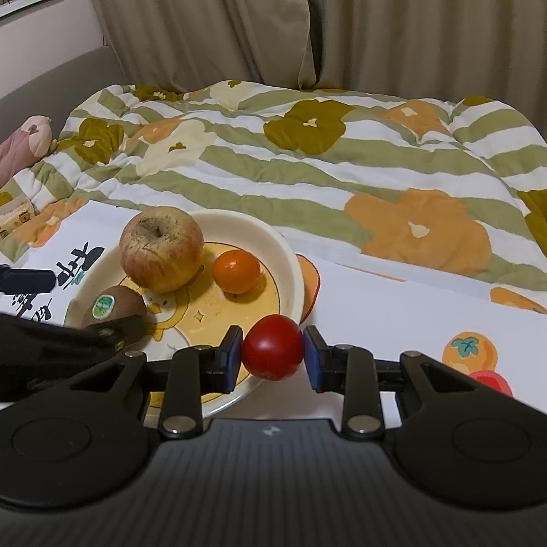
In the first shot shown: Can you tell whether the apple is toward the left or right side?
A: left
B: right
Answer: A
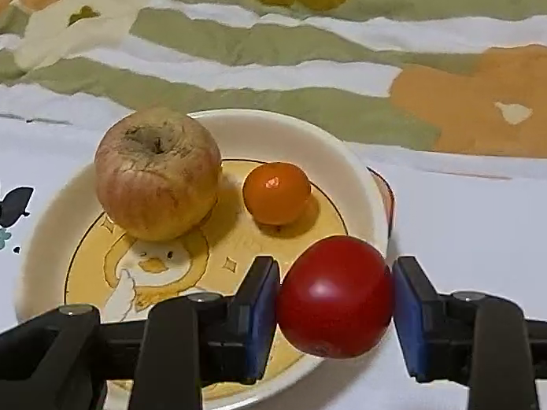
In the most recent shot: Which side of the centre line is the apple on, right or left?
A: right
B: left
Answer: B
